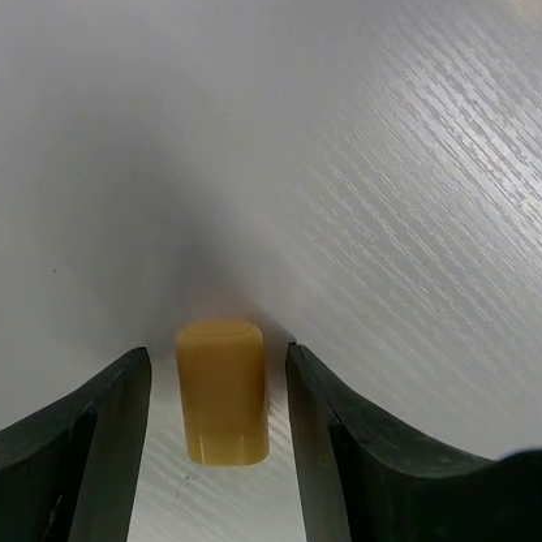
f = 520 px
Relative to the camera, the stubby yellow-orange cap located at (x=222, y=391) sits at a depth of 13.4 centimeters.
In the real world, the longest dimension of the stubby yellow-orange cap located at (x=222, y=391) is about 3.9 centimeters.
The stubby yellow-orange cap located at (x=222, y=391) is roughly 2.3 centimeters across.
